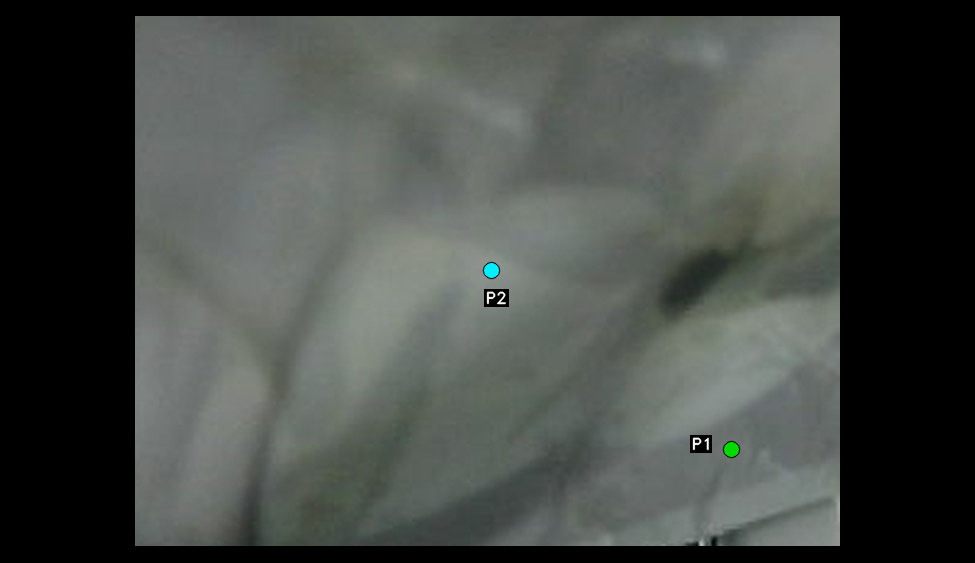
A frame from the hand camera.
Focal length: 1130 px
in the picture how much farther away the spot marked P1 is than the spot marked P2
Relative to the camera, the spot marked P1 is deeper than the spot marked P2 by 0.022 m.
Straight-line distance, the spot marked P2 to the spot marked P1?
The 3D distance between the spot marked P2 and the spot marked P1 comes to 0.051 m.
